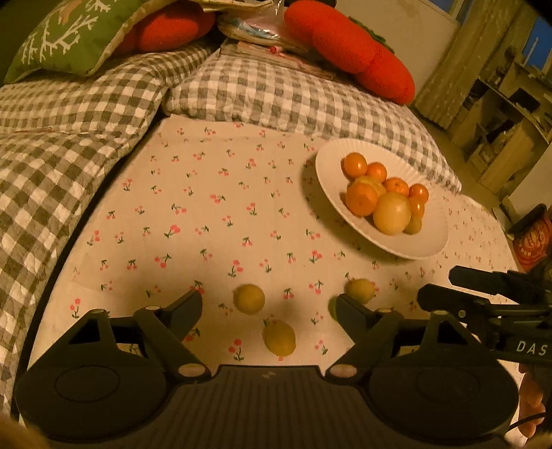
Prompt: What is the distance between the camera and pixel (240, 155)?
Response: Around 32.7 cm

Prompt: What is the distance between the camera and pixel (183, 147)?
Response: Around 31.4 cm

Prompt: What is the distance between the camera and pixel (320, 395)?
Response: Around 5.1 cm

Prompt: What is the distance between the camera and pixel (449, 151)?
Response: Around 158.5 cm

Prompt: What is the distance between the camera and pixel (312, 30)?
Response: Around 37.0 cm

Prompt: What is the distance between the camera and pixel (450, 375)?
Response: Around 4.8 cm

